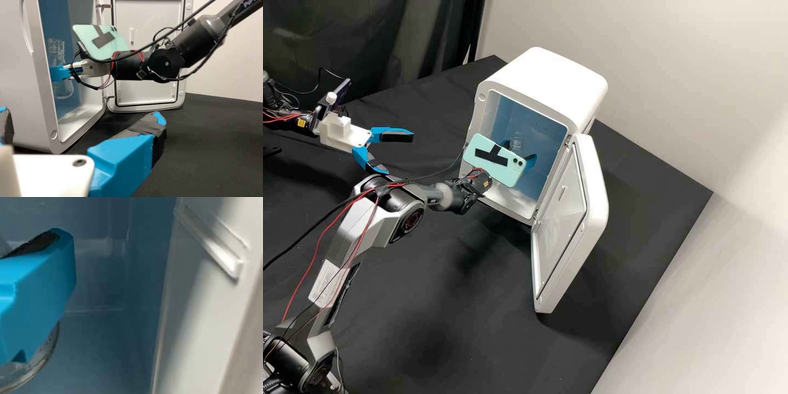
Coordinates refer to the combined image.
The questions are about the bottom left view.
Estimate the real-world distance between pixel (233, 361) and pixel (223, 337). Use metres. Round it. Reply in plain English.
Pixel (223, 337) lies at a distance from pixel (233, 361) of about 0.01 m.

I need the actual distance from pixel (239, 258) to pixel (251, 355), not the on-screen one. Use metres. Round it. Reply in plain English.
The estimated distance from pixel (251, 355) to pixel (239, 258) is 0.04 m.

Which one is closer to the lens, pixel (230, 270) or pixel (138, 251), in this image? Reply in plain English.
Looking at pixel (230, 270) and pixel (138, 251), what sits nearer the lens is pixel (230, 270).

